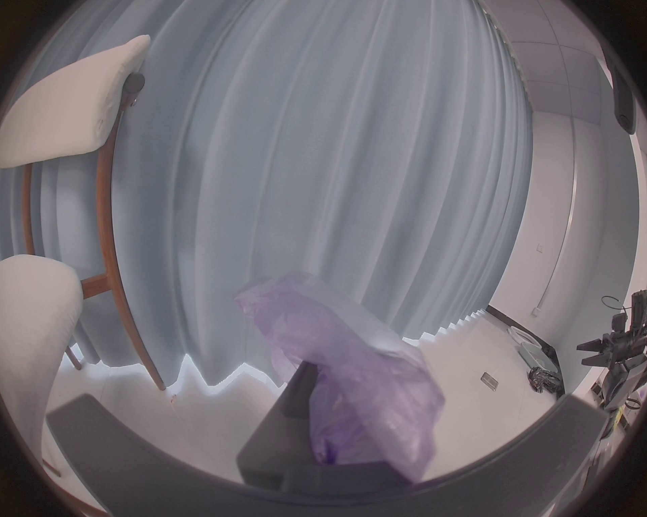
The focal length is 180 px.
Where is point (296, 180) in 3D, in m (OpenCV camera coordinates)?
(-0.052, -0.152, 0.321)

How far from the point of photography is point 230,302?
37.6cm

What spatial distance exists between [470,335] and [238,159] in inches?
67.53

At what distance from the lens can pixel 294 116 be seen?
0.289 metres

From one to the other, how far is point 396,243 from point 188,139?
1.963 ft

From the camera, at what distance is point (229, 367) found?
1.462ft

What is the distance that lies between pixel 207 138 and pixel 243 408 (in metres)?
0.659

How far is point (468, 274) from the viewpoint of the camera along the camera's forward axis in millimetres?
895

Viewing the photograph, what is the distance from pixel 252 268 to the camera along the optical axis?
40.5 cm

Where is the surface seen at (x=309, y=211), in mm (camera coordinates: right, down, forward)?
(-26, -90, 324)

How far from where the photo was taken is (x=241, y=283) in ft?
1.284

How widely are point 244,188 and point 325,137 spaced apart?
178 millimetres

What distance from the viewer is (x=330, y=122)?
0.270 metres

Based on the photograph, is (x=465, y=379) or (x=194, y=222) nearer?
(x=194, y=222)

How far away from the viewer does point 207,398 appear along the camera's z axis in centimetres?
36.9

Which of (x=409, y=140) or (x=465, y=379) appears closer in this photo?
(x=409, y=140)

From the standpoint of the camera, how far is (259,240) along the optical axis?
0.381 m

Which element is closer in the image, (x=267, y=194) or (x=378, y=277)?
(x=267, y=194)

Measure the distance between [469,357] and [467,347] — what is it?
0.133 metres

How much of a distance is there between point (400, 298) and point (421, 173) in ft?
1.349

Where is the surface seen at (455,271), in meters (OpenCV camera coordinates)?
(0.656, 0.066, 0.743)

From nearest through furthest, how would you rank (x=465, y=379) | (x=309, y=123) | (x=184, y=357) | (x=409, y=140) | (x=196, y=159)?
(x=196, y=159)
(x=309, y=123)
(x=409, y=140)
(x=184, y=357)
(x=465, y=379)

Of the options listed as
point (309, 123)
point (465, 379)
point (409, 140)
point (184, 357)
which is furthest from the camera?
point (465, 379)
